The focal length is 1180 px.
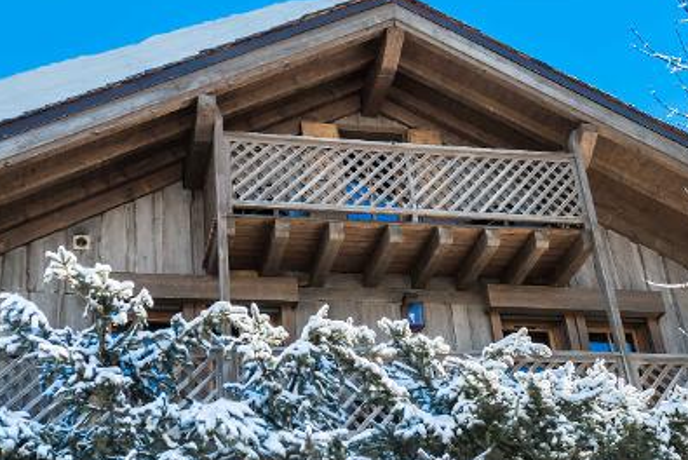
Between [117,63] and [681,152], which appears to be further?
[117,63]

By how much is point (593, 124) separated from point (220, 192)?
15.6 feet

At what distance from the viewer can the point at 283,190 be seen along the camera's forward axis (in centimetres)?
1304

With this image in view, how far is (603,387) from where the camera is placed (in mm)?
9972

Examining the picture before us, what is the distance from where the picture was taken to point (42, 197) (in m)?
13.2

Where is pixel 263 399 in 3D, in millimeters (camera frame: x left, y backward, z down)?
(650, -9604, 1377)

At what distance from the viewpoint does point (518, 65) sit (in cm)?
1424

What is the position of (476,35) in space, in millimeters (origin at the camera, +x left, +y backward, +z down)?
(-1601, -14240, -2349)

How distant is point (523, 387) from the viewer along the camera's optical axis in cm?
967

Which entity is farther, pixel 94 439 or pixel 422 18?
pixel 422 18

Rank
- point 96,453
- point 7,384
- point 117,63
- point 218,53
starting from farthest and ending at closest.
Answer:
point 117,63 > point 218,53 > point 7,384 > point 96,453

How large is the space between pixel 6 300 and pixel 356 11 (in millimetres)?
6309

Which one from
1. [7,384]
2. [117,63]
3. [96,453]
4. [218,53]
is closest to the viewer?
[96,453]

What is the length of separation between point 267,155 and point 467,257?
9.04ft

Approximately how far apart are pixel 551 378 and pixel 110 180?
6040mm

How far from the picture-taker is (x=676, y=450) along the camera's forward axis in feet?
33.2

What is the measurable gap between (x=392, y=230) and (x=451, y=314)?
4.89ft

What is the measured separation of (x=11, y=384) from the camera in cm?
1099

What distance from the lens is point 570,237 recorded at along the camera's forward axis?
1374 cm

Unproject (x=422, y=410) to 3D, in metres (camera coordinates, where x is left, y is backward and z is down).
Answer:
(-0.64, -9.70, 1.48)

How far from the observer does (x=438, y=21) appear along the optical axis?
46.8 feet

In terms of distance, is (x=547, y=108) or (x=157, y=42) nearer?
(x=547, y=108)

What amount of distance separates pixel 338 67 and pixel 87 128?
151 inches
